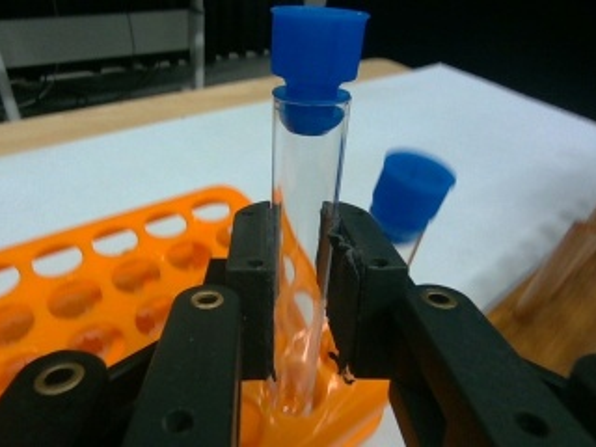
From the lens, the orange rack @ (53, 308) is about 0.13 m away.
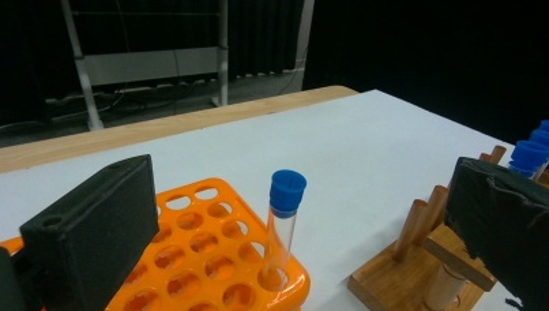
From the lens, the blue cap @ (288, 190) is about 0.13 m away.
